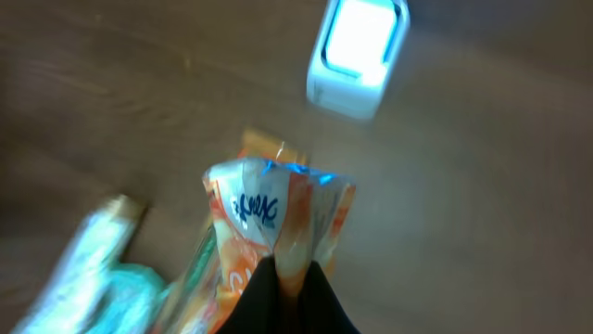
**If the white rounded scanner at (365, 24) and the crinkly orange-and-white plastic packet at (281, 203) were slid sideways until both sat on one line of sight from the camera, which would block the view of the other, the crinkly orange-and-white plastic packet at (281, 203) or the white rounded scanner at (365, 24)?**
the crinkly orange-and-white plastic packet

**Would a stick that only spans the distance from the camera to the crinkly orange-and-white plastic packet at (281, 203) be long enough to touch the white rounded scanner at (365, 24) from the camera?**
no

